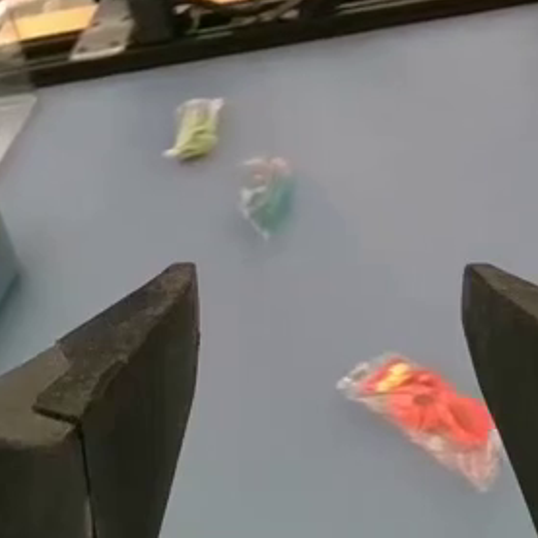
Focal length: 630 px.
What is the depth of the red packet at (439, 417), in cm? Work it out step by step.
Actual size: about 6.7 cm
Endpoints: (364, 364), (497, 458)
Size in the image = sqrt((497 - 364)^2 + (458 - 364)^2) = 163 px
Depth = focal length * actual size / size in the image = 630 * 6.7 / 163 = 25.9 cm
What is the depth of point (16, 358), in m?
0.335
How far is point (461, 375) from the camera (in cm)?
27.8
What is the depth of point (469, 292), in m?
0.105
